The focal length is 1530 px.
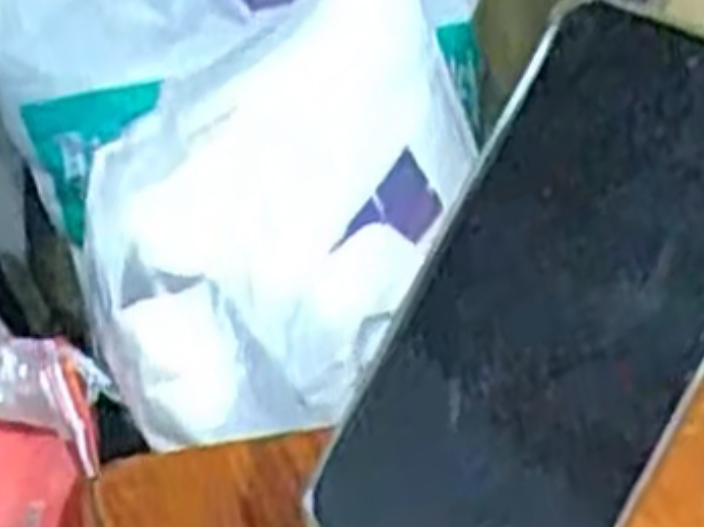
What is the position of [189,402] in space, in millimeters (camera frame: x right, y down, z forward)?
(-64, 55, 601)

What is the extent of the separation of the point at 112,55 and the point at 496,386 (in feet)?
2.187

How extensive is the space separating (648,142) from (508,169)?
0.038 meters

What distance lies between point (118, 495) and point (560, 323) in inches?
6.30

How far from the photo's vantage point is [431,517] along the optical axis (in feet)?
1.341

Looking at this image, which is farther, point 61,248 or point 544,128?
point 61,248

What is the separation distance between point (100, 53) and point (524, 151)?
0.651m

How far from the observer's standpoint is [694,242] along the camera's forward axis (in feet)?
1.330

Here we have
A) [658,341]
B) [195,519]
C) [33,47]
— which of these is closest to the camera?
[658,341]

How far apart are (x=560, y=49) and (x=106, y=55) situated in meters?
0.643

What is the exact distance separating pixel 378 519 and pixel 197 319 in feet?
0.610

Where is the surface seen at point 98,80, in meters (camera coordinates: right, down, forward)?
(-0.171, -0.124, 1.022)

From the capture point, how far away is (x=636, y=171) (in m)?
0.413

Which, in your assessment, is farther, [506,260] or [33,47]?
[33,47]

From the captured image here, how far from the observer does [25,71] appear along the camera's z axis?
41.06 inches

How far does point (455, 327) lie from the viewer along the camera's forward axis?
0.419m

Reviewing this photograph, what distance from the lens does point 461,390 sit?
16.33 inches

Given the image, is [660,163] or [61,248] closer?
[660,163]

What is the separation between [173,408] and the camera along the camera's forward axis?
0.600 meters

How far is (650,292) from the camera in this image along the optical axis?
0.407 m

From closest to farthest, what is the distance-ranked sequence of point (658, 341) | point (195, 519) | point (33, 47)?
point (658, 341) < point (195, 519) < point (33, 47)

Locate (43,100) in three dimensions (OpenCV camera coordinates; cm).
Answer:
(-21.4, -11.4, 104.8)

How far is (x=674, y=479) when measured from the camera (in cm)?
52.8
